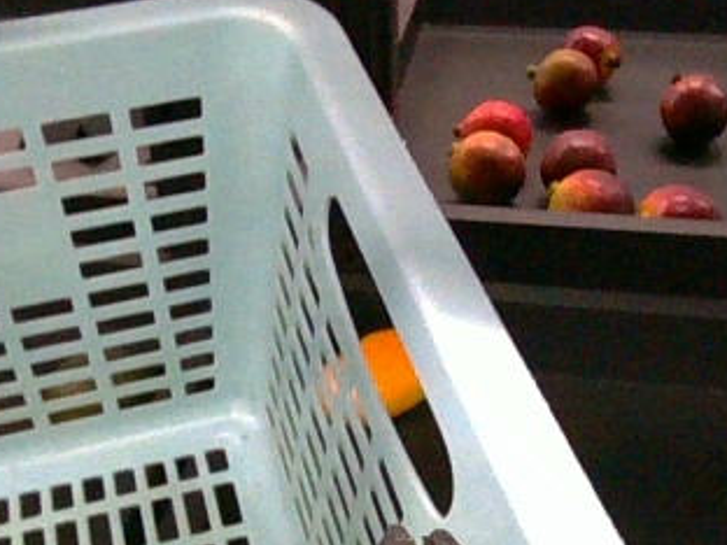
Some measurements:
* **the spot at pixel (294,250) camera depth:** 13 in
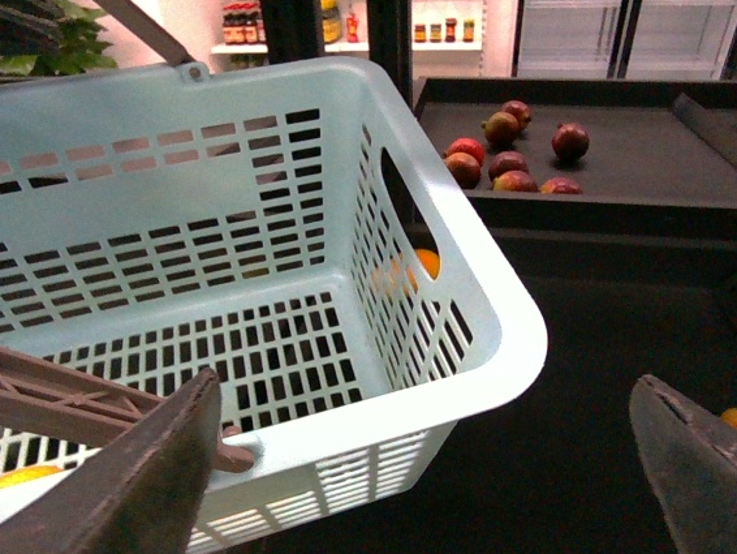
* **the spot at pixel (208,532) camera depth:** 11 in
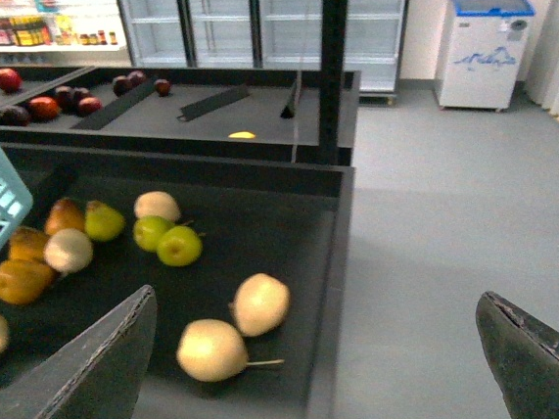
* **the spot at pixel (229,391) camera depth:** 20 in
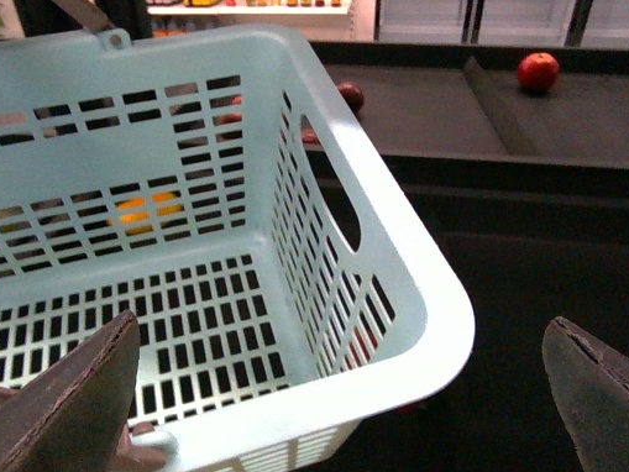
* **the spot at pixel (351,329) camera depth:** 11 in
